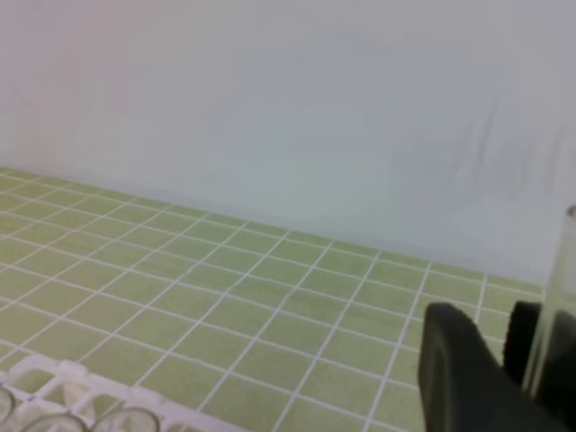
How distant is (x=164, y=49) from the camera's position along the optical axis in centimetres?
54.8

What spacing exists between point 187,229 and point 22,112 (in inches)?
10.87

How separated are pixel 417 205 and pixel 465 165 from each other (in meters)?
0.058

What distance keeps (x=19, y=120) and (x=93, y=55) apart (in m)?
0.156

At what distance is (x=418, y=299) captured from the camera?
0.461 meters

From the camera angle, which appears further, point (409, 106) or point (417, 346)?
point (409, 106)

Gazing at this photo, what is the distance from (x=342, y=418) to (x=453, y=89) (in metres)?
0.281

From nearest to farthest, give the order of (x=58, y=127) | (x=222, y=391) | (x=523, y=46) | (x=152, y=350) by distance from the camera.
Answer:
(x=222, y=391), (x=152, y=350), (x=523, y=46), (x=58, y=127)

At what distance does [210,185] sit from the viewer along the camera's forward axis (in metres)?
0.598

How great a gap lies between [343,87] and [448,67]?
0.298ft

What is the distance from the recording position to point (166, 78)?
561 millimetres

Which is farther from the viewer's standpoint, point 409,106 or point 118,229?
point 118,229

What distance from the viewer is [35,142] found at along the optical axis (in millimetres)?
677

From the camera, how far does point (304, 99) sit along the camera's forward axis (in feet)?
1.675

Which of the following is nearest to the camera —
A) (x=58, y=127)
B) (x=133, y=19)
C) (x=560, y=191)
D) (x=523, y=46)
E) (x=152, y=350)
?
(x=152, y=350)

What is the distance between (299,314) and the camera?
0.432 metres

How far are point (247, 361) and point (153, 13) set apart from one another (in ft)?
1.162

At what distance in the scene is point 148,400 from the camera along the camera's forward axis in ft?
0.829

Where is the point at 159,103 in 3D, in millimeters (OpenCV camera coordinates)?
(-125, -134, 579)

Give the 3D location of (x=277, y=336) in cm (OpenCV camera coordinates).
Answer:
(-0.1, 7.8, 40.6)

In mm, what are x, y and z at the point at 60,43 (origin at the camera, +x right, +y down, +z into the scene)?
(-236, -203, 597)

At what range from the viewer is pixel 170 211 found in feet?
1.970
